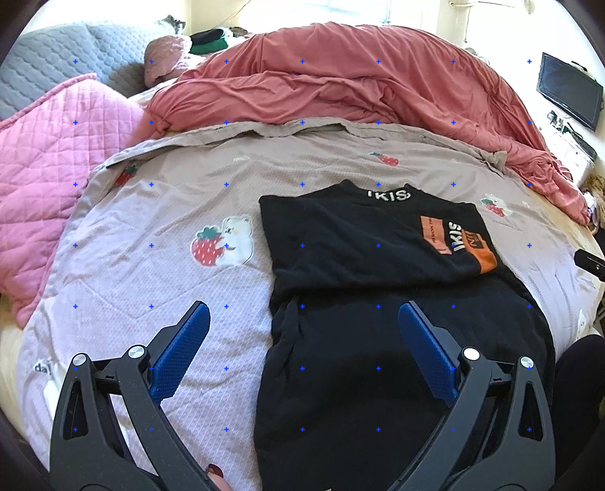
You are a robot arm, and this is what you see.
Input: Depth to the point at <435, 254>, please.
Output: 10.8 inches
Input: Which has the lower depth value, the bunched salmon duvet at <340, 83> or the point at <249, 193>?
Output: The point at <249, 193>
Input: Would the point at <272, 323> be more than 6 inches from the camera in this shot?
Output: Yes
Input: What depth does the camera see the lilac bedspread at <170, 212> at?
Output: 12.7 inches
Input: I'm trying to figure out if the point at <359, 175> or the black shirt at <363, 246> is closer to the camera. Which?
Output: The black shirt at <363, 246>
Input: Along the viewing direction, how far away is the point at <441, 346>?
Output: 2.8 inches
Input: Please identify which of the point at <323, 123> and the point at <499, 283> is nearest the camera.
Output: The point at <499, 283>
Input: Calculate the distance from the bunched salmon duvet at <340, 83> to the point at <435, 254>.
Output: 20.8 inches
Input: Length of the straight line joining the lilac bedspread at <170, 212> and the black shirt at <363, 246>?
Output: 11.3 inches
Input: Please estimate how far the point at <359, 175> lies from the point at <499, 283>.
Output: 12.2 inches
